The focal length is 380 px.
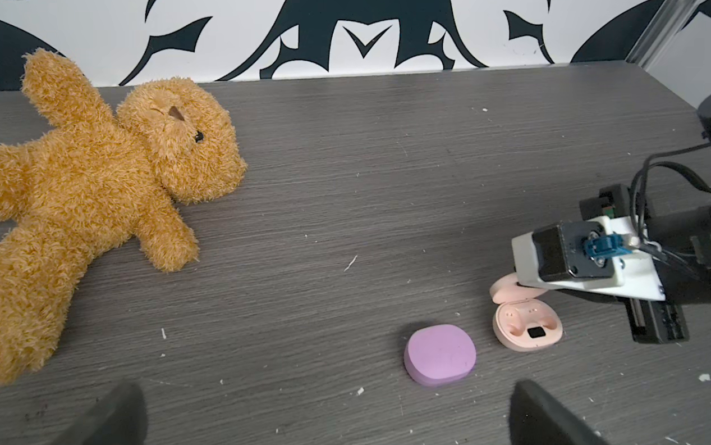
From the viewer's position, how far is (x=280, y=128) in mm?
521

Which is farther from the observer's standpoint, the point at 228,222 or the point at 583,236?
the point at 228,222

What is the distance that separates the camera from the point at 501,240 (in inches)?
17.90

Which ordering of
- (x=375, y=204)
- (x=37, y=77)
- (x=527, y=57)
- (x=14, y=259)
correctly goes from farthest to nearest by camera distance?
(x=527, y=57)
(x=375, y=204)
(x=37, y=77)
(x=14, y=259)

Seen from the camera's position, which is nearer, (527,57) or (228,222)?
(228,222)

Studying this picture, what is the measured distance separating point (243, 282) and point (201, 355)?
0.238ft

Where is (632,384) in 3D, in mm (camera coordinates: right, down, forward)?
(246, 134, 376)

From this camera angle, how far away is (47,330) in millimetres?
261

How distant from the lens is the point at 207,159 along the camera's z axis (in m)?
0.38

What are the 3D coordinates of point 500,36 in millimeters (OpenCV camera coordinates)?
(267, -325, 702)

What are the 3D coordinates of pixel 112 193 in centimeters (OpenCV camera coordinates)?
(-22.6, -2.5, 32.8)

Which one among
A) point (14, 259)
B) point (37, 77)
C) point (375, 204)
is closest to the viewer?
point (14, 259)

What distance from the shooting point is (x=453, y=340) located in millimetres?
343

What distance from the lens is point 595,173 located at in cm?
55.3

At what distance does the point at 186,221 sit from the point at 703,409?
51.4 centimetres

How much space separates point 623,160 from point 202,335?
607 millimetres

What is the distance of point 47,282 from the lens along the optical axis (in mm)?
275

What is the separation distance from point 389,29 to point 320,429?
56.6cm

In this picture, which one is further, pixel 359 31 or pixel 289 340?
pixel 359 31

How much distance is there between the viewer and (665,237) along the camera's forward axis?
0.27 m

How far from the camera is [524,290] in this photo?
14.12 inches

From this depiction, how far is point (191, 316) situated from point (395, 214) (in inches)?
9.68

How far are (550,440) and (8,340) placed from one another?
12.47 inches
